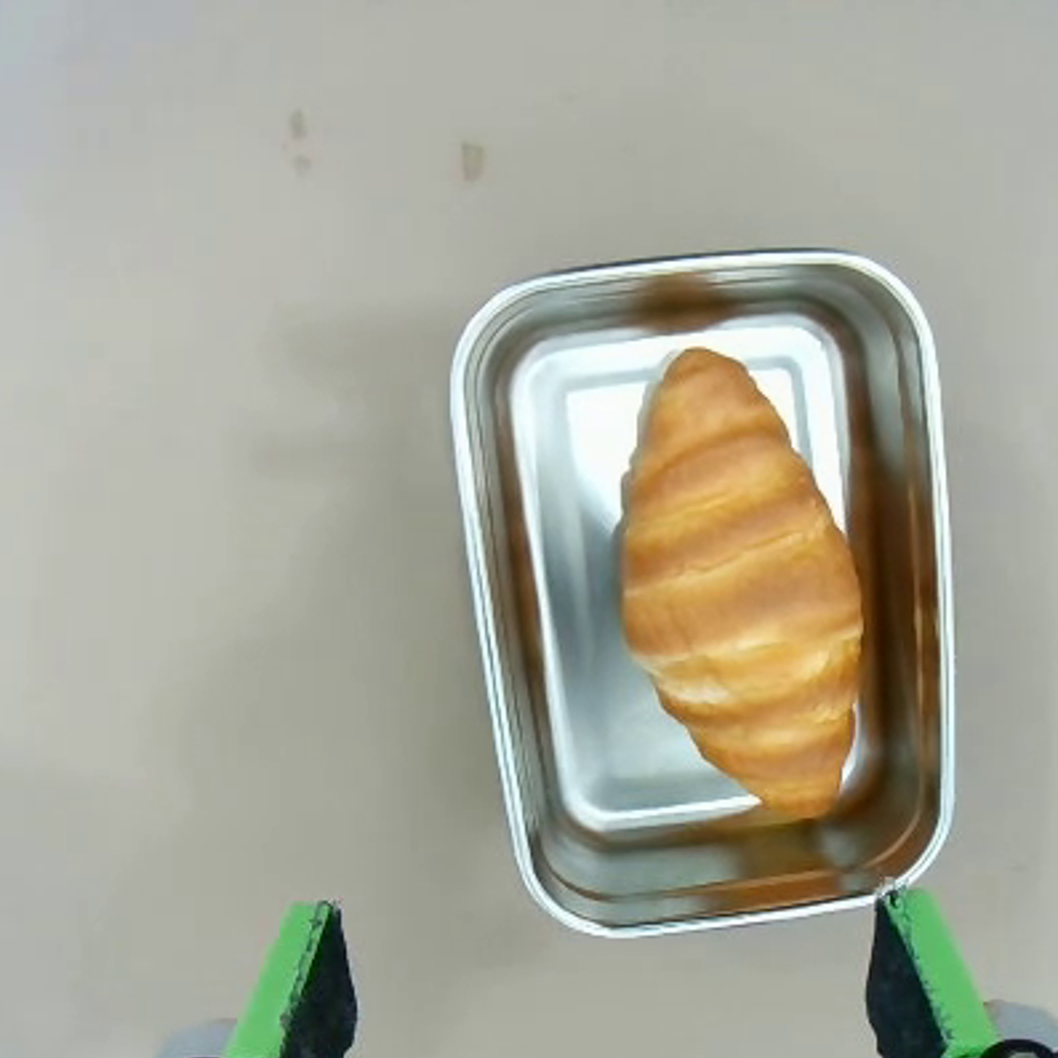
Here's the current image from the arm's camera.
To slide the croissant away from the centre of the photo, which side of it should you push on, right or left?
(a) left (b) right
(a)

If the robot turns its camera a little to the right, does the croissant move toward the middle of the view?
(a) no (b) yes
(b)

